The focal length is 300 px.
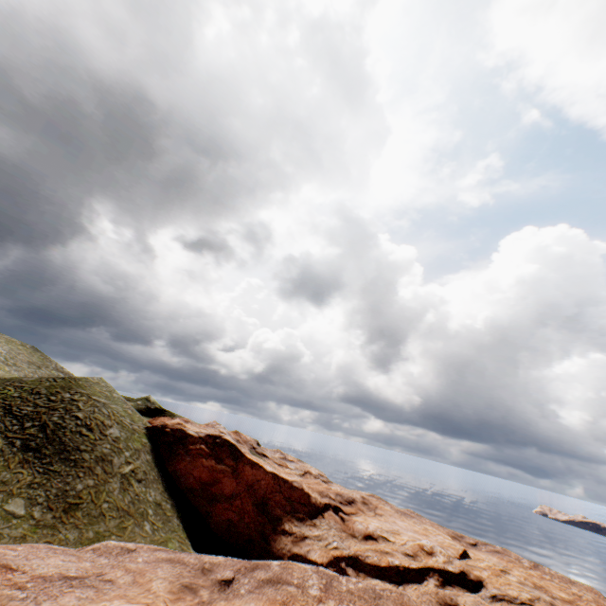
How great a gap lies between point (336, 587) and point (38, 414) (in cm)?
3035

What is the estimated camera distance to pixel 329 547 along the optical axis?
33719 millimetres

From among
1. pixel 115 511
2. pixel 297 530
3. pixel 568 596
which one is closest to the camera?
pixel 115 511

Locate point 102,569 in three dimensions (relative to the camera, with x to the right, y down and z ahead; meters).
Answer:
(-12.05, 16.04, 18.23)

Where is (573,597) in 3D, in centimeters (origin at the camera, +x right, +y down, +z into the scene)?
(3825, 4160, 4288)

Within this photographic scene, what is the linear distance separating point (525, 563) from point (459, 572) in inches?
1084

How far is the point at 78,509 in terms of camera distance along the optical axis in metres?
23.5

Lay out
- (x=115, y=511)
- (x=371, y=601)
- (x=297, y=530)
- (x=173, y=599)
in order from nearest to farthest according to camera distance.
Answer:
1. (x=173, y=599)
2. (x=371, y=601)
3. (x=115, y=511)
4. (x=297, y=530)

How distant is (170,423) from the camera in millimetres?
39844

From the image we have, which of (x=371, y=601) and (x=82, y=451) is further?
(x=82, y=451)

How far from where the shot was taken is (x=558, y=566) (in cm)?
7656

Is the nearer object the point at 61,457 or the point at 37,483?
the point at 37,483

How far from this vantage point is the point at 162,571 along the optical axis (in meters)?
19.7

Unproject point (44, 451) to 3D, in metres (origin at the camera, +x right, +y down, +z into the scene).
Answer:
(-22.09, 12.69, 25.94)

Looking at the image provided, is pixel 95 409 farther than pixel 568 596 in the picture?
No

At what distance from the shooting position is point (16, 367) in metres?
50.8

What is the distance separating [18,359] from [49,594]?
2133 inches

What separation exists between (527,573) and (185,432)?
55633 mm

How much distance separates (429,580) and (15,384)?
47.9m

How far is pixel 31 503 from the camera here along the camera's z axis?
22.0 metres

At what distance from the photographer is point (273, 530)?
33.5 m

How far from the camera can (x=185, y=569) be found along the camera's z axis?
2062 centimetres

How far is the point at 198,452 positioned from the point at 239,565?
16478 mm
